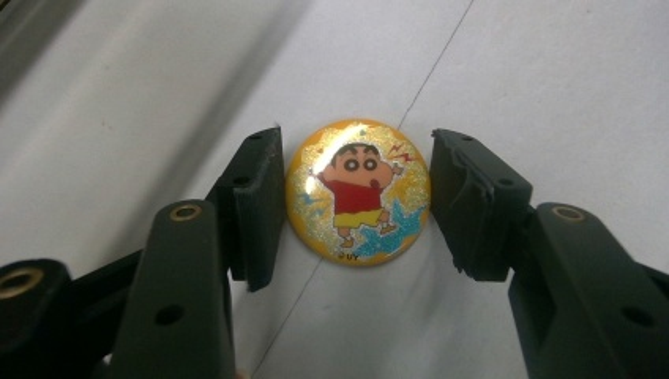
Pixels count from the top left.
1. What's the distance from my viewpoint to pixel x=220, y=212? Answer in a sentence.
The z-distance from the camera to pixel x=220, y=212 is 3.0 inches.
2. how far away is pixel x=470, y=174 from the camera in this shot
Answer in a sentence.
Pixel x=470, y=174 is at a depth of 3.1 inches.
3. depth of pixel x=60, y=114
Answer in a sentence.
Measured from the camera, pixel x=60, y=114 is 4.4 inches away.
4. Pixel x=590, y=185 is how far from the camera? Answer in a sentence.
The estimated depth of pixel x=590, y=185 from the camera is 4.3 inches.
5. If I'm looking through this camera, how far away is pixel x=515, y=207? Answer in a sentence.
Pixel x=515, y=207 sits 2.8 inches from the camera.
